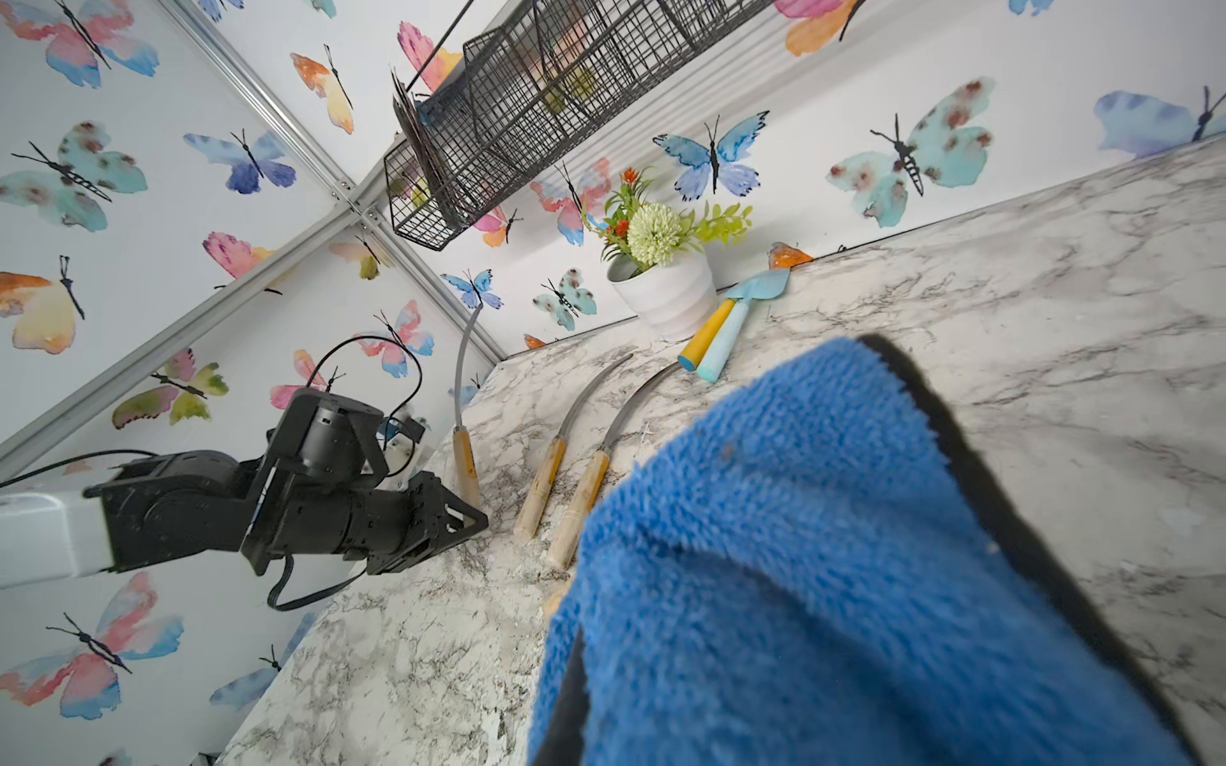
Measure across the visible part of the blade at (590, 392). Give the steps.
Physical size ≈ 13.8 cm
Edge pixels: (558, 432), (620, 357)
Apparent size = sqrt((620 - 558)^2 + (432 - 357)^2) = 97 px
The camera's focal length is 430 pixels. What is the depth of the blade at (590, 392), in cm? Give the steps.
Depth = focal length * physical size / apparent size = 430 * 13.8 / 97 = 61.2 cm
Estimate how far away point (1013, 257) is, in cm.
36.7
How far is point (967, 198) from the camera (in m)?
0.444
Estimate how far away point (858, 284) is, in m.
0.457
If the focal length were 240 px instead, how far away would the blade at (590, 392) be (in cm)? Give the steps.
Depth = focal length * physical size / apparent size = 240 * 13.8 / 97 = 34.1 cm
